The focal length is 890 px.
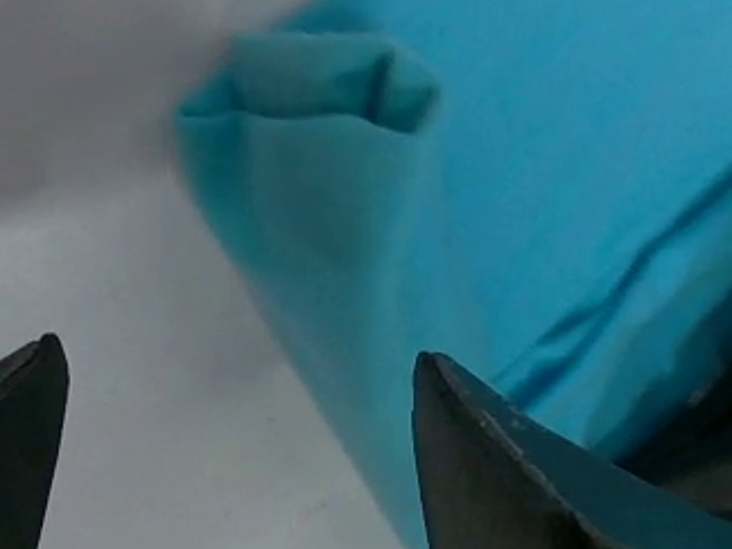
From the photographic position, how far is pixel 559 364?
280 millimetres

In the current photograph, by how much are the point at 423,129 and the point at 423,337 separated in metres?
0.063

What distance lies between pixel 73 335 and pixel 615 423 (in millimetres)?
191

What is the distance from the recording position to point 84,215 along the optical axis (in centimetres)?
17.9

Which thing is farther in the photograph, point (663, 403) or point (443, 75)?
point (663, 403)

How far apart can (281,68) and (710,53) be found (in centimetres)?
14.2

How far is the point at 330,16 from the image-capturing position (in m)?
0.190

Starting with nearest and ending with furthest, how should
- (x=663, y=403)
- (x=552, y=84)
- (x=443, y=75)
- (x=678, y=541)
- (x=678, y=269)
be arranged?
(x=678, y=541), (x=443, y=75), (x=552, y=84), (x=678, y=269), (x=663, y=403)

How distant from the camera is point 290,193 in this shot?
183 mm

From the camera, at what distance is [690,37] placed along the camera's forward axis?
25.2 cm

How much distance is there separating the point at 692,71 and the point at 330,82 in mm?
130

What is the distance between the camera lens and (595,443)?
1.002 feet

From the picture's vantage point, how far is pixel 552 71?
0.757 ft

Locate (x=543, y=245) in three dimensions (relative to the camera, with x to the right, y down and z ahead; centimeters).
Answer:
(4.9, -0.8, 25.5)

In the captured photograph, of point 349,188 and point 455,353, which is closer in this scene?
point 349,188

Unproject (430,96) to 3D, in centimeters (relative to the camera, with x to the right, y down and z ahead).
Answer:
(1.2, -3.5, 17.5)

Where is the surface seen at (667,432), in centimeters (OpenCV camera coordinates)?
(10.1, 5.3, 30.9)

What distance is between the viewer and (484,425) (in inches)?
4.31

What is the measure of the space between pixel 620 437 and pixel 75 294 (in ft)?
0.653

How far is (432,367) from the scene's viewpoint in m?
0.140

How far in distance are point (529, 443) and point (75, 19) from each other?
0.379ft

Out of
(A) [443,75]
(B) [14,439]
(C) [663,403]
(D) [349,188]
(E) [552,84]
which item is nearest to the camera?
(B) [14,439]

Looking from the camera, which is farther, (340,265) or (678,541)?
(340,265)
